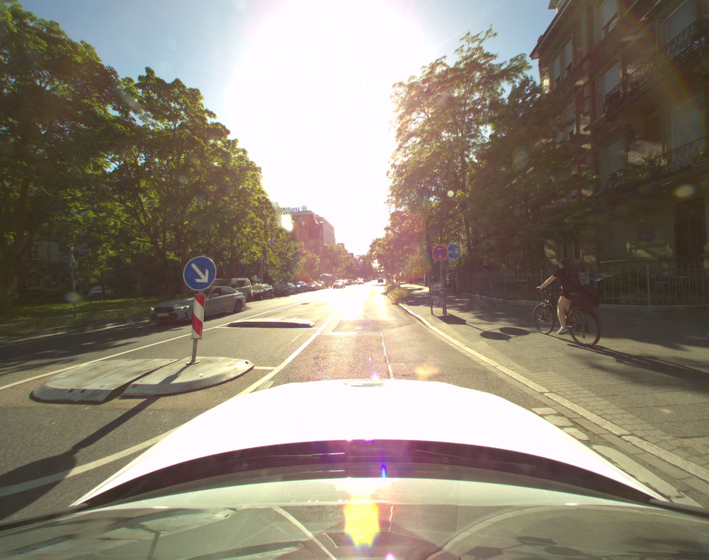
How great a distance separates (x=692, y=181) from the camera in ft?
30.3

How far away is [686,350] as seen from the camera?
4.42 meters

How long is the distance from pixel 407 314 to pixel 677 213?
10.9 m

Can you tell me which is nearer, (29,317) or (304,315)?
(304,315)

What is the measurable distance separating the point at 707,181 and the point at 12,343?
2183 cm

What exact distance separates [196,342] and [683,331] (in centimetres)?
1090

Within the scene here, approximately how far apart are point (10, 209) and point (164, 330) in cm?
1295

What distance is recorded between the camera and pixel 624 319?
6884 mm

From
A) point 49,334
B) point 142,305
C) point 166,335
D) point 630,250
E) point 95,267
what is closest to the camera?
point 166,335

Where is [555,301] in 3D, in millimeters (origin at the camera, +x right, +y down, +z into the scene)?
(4374, 507, 5917)

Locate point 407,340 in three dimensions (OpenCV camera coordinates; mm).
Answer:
(1215, 1535, 6664)

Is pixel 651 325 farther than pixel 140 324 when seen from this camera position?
No

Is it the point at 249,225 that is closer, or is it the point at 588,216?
the point at 588,216

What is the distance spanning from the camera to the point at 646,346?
472cm

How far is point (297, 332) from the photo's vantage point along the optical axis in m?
7.75

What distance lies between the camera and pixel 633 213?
11.7 meters

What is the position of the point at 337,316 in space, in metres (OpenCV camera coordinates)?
(-0.92, 1.58, 11.15)

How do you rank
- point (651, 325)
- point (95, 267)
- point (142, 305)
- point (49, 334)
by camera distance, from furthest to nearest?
point (95, 267), point (142, 305), point (49, 334), point (651, 325)

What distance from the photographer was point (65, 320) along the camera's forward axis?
11.7m

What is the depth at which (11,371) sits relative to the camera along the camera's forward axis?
4785 millimetres

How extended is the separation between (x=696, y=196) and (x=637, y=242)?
102 inches

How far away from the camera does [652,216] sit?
10834mm

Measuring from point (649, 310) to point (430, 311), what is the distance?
6.48 metres
